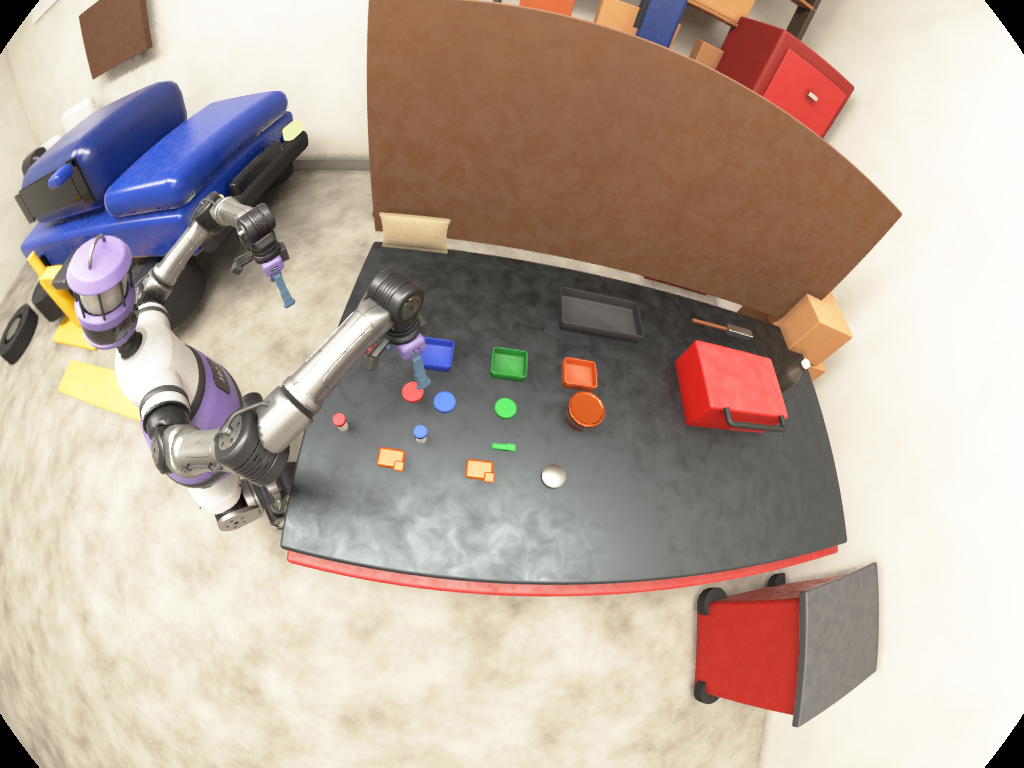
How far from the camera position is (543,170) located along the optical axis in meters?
0.891

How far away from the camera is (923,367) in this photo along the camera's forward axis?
87.1 cm

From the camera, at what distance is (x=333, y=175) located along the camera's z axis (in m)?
2.563

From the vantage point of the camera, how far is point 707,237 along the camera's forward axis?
1023 millimetres

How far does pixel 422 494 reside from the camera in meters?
0.759

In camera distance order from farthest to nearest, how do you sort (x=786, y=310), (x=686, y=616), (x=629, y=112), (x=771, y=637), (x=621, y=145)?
(x=686, y=616) → (x=786, y=310) → (x=771, y=637) → (x=621, y=145) → (x=629, y=112)

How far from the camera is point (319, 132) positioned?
2.302 m

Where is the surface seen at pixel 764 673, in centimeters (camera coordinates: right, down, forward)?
(100.9, 115.7, 88.8)

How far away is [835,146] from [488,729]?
11.610 feet

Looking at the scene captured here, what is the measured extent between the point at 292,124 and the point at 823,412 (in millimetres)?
3682

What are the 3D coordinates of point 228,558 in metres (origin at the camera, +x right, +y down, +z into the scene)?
(-1.294, 0.796, 1.189)

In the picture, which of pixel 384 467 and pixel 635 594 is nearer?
pixel 384 467

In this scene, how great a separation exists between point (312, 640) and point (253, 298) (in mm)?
1932

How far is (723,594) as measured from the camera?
141.0 centimetres

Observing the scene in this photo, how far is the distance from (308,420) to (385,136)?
31.37 inches

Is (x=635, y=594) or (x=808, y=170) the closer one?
(x=808, y=170)

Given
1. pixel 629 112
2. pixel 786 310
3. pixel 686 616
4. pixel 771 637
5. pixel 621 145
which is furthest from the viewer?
pixel 686 616

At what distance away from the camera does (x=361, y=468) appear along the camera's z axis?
759 mm

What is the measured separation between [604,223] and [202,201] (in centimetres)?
116.5

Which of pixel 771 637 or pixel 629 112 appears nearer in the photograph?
pixel 629 112

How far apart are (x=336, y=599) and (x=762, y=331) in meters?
2.106

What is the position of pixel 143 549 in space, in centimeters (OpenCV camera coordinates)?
(-187.3, 84.1, 104.4)

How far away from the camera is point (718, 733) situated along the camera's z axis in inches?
43.09
